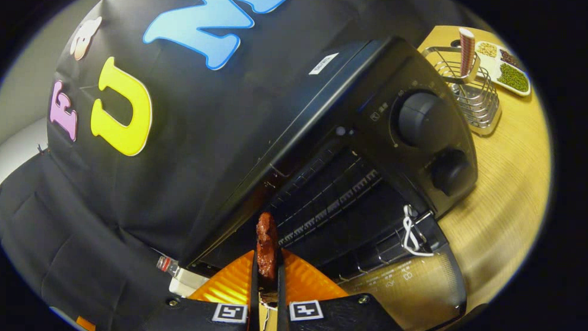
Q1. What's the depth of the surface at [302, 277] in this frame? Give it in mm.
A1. 90 mm

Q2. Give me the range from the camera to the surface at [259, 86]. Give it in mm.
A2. 399 mm

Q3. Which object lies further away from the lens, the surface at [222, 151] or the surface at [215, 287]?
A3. the surface at [222, 151]

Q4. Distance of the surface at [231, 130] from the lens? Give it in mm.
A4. 452 mm

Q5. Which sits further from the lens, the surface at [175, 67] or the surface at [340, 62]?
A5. the surface at [175, 67]

